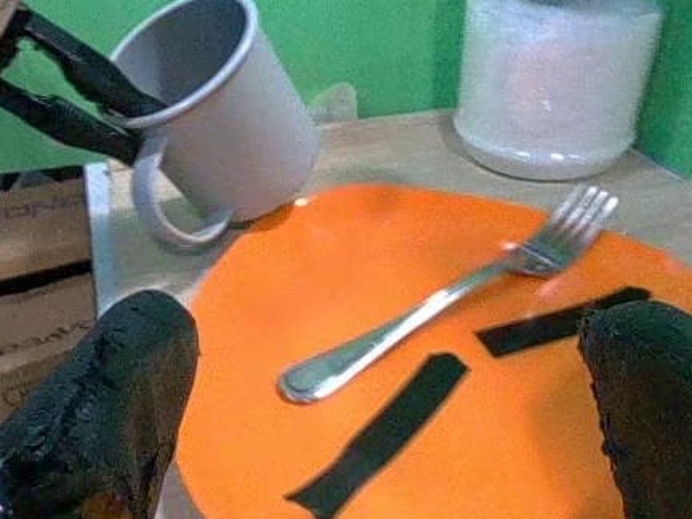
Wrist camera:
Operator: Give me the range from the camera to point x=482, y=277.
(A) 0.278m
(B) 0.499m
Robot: A
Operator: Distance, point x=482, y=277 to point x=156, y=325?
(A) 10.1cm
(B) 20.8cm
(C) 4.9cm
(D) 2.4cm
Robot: B
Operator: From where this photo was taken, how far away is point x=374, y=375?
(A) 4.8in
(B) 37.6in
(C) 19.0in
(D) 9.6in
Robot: D
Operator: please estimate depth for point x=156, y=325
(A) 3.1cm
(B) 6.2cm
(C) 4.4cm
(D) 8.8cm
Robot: D
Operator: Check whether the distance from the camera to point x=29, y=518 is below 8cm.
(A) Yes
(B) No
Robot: A
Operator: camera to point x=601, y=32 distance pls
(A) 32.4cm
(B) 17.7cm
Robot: A
